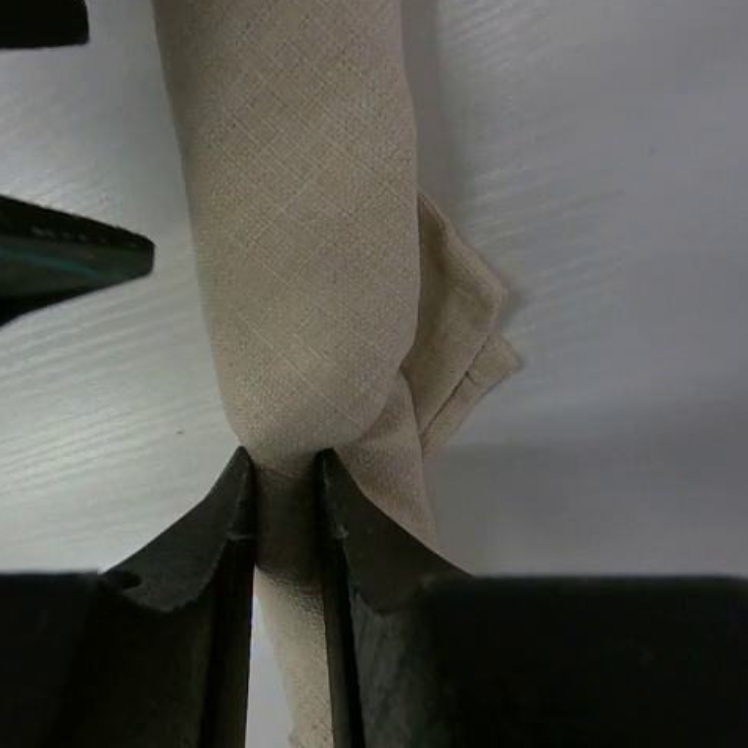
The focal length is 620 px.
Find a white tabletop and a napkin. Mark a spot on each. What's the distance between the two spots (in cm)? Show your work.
White tabletop: at (645, 183), depth ≈ 12.3 cm
Napkin: at (299, 198), depth ≈ 11.4 cm
Gap across the image ≈ 7.0 cm
Depth gap = 12.3 − 11.4 = 0.9 cm
Straight-line distance = √(gap across the image² + depth gap²) = √(7.0² + 0.9²) = 7.1 cm
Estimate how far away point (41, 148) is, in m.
0.177
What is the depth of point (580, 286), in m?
0.133
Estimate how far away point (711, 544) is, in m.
0.139
